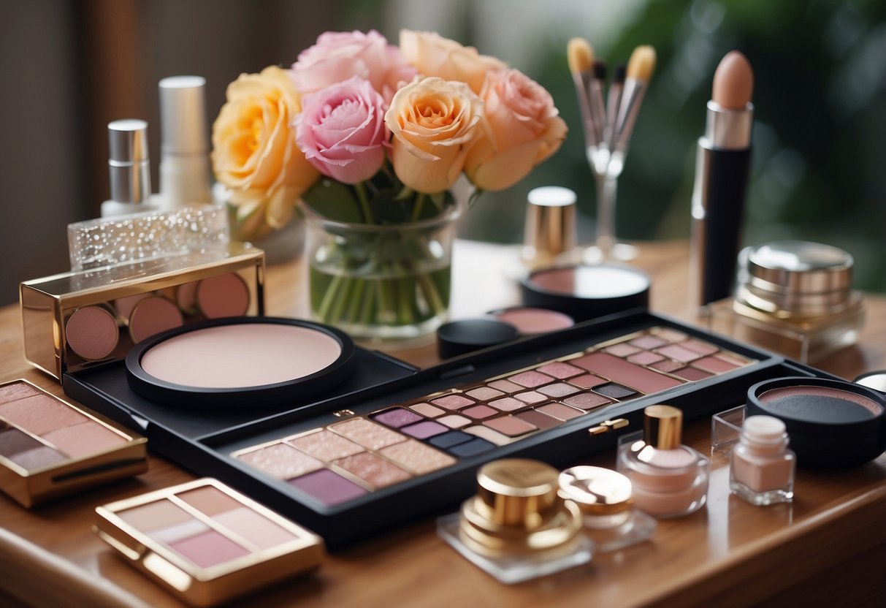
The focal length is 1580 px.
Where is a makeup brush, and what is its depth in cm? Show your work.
Position in the image: (582, 86)
Opposite edges: (577, 38), (589, 161)
Apparent span = √((589 - 577)² + (161 - 38)²) = 124 px
True span ≈ 6.3 cm
Depth = focal length × true span / apparent span = 1580 × 6.3 / 124 = 80.3 cm
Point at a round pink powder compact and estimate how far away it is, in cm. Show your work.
Position in the image: (239, 363)
Opposite edges: (128, 370), (353, 353)
Apparent span = √((353 - 128)² + (370 - 353)²) = 226 px
True span ≈ 9.4 cm
Depth = focal length × true span / apparent span = 1580 × 9.4 / 226 = 65.7 cm
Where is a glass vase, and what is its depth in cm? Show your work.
Position in the image: (380, 275)
Opposite edges: (309, 275), (449, 275)
Apparent span = 449 - 309 = 140 px
True span ≈ 6.5 cm
Depth = focal length × true span / apparent span = 1580 × 6.5 / 140 = 73.4 cm
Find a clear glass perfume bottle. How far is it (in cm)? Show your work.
Position in the image: (664, 465)
Opposite edges: (645, 408), (681, 515)
Apparent span = √((681 - 645)² + (515 - 408)²) = 113 px
True span ≈ 4.1 cm
Depth = focal length × true span / apparent span = 1580 × 4.1 / 113 = 57.3 cm
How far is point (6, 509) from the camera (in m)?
0.579
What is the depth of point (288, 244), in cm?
85.7
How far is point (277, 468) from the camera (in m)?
0.580
